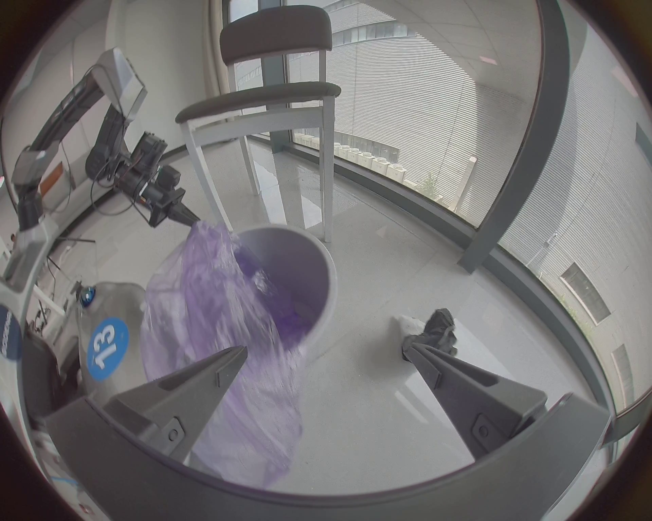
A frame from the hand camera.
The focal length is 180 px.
<question>So how far away from us is the spot at [347, 289] in this picture?
1. 139 cm
2. 68 cm
3. 47 cm
4. 97 cm</question>
<answer>3. 47 cm</answer>
<question>Estimate depth: the spot at [275, 197].
1. 151 cm
2. 77 cm
3. 585 cm
4. 298 cm</question>
<answer>2. 77 cm</answer>
<question>Need depth of the spot at [415, 375] from the camera.
1. 33 cm
2. 59 cm</question>
<answer>1. 33 cm</answer>
<question>what is distance of the spot at [403, 322] to the camera
1. 18 cm
2. 9 cm
3. 79 cm
4. 38 cm</question>
<answer>4. 38 cm</answer>
<question>Tell me whether the spot at [315, 120] is closer to the camera than the spot at [356, 230].
1. Yes
2. No</question>
<answer>1. Yes</answer>
<question>Tell me the distance between the camera and the spot at [447, 285].
1. 29 cm
2. 47 cm</question>
<answer>2. 47 cm</answer>
<question>How far is the spot at [447, 285] to the spot at [275, 197]?
1. 124 cm
2. 77 cm</question>
<answer>2. 77 cm</answer>
